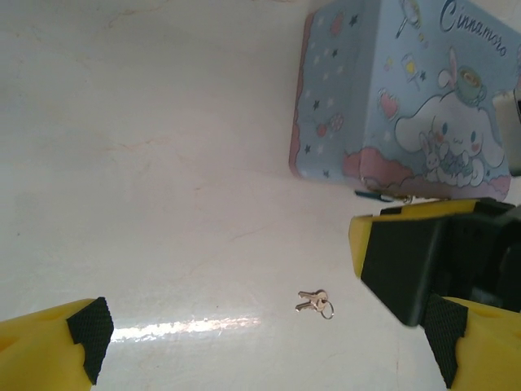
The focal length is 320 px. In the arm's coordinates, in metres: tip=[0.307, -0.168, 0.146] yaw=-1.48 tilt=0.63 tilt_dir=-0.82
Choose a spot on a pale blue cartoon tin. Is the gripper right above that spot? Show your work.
Pale blue cartoon tin: at (391, 90)
Where the gripper would land: (166, 233)
Error right in the picture ≈ 0.111 m
Error up in the picture ≈ 0.084 m
Picture right, in the arm's axes = (cos(yaw), sin(yaw)) = (cos(-1.48), sin(-1.48)) = (0.091, -0.996)
Picture up, in the arm's axes = (-sin(yaw), cos(yaw)) = (0.996, 0.091)
Move = error right × picture right + error up × picture up = 0.111 × (0.091, -0.996) + 0.084 × (0.996, 0.091) = (0.094, -0.103) m
Goal = tip + move = (0.307, -0.168) + (0.094, -0.103) = (0.401, -0.271) m
Distance to move = √(0.094² + (-0.103)²) = 0.139 m
Lined up (within 0.02 m)? 0.139 ≥ 0.02, so no
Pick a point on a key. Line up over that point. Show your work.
Key: at (314, 302)
Where the gripper would land: (166, 233)
Error right in the picture ≈ 0.122 m
Error up in the picture ≈ -0.075 m
Picture right, in the arm's axes = (cos(yaw), sin(yaw)) = (cos(-1.48), sin(-1.48)) = (0.091, -0.996)
Picture up, in the arm's axes = (-sin(yaw), cos(yaw)) = (0.996, 0.091)
Move = error right × picture right + error up × picture up = 0.122 × (0.091, -0.996) + (-0.075) × (0.996, 0.091) = (-0.064, -0.128) m
Goal = tip + move = (0.307, -0.168) + (-0.064, -0.128) = (0.243, -0.296) m
Distance to move = √((-0.064)² + (-0.128)²) = 0.143 m
Lined up before the move (within 0.02 m)? 0.143 ≥ 0.02, so no
